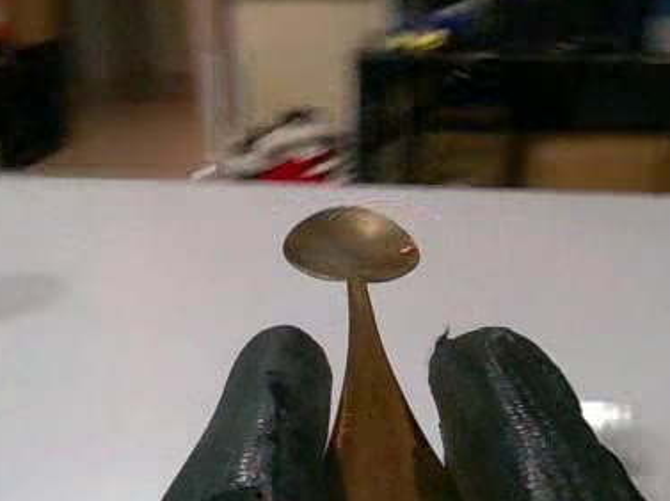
Input: whats closer to the camera the surface at (242,500) or the surface at (363,381)
Output: That's the surface at (242,500).
Input: Nearer to camera: the surface at (400,437), or the surface at (628,487)?
Output: Looks like the surface at (628,487).
Input: Depth estimate for the surface at (345,464), please.
Output: 85 mm, roughly.
Input: I'd like the distance from the camera to the surface at (375,359).
Output: The camera is 105 mm from the surface at (375,359).
